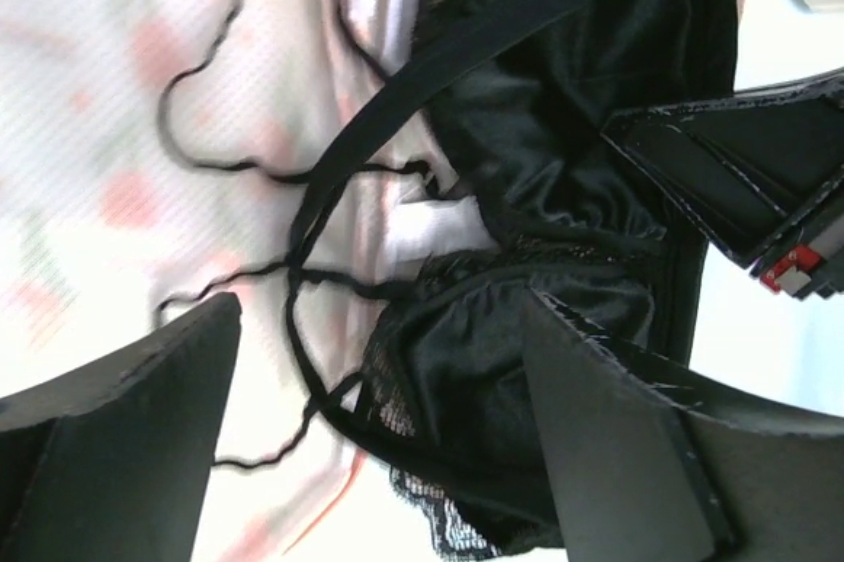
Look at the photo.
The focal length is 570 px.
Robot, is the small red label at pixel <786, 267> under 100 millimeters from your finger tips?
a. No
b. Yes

a. No

